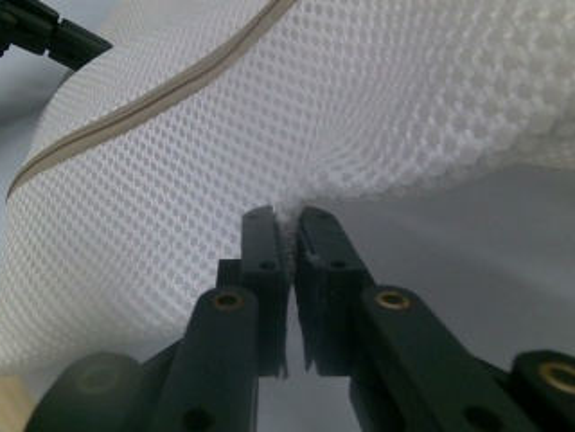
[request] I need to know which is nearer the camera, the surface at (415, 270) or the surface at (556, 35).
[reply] The surface at (556, 35)
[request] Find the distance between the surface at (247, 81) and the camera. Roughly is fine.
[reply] Roughly 130 millimetres
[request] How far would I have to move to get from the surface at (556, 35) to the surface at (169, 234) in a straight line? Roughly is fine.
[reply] Roughly 105 millimetres
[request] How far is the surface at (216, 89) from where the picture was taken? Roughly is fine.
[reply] Roughly 138 millimetres
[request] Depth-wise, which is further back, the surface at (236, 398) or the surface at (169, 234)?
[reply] The surface at (169, 234)
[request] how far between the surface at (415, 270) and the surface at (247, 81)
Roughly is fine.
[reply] Roughly 94 millimetres
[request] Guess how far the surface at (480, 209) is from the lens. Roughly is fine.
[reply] Roughly 162 millimetres
